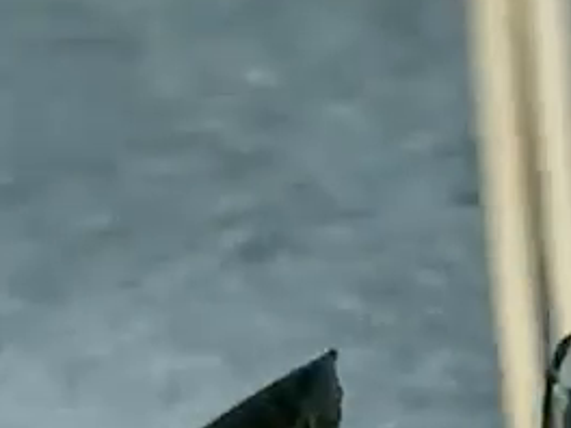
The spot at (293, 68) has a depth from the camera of 15.7 centimetres.
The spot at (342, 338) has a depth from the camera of 16.5 centimetres.
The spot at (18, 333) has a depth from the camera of 16.9 centimetres.
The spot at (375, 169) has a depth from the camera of 15.9 centimetres.
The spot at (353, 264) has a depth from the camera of 16.2 centimetres.
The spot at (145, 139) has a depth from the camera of 16.3 centimetres.
